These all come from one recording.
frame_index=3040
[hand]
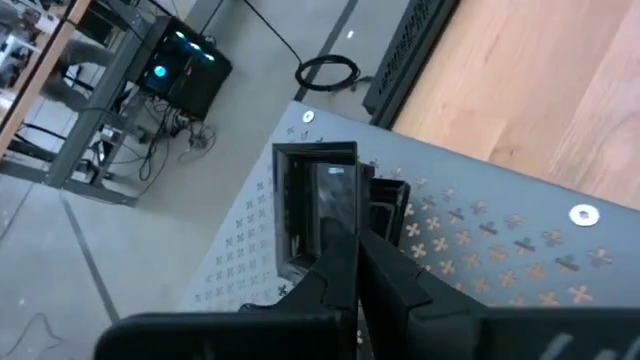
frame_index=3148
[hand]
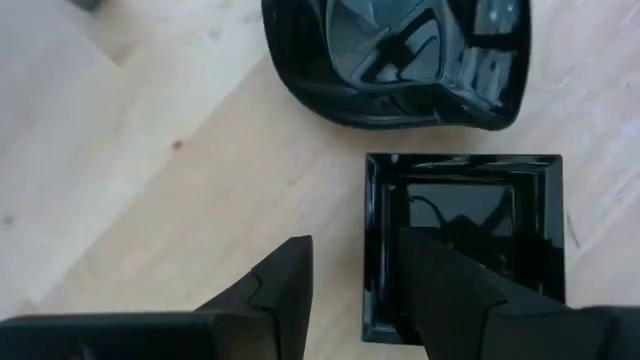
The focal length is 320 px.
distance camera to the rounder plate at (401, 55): 10.8 centimeters
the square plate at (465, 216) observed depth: 11.2 centimeters
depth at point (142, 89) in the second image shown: 14.4 centimeters
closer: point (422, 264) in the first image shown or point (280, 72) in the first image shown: Point (422, 264) in the first image shown
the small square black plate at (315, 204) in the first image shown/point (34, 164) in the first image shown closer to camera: The small square black plate at (315, 204) in the first image shown
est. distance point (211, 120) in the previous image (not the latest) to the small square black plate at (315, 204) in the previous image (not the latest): 222.5 centimeters
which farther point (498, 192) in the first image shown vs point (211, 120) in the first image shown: Point (211, 120) in the first image shown
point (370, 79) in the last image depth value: 11.0 centimeters
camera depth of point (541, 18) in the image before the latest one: 32.5 centimeters
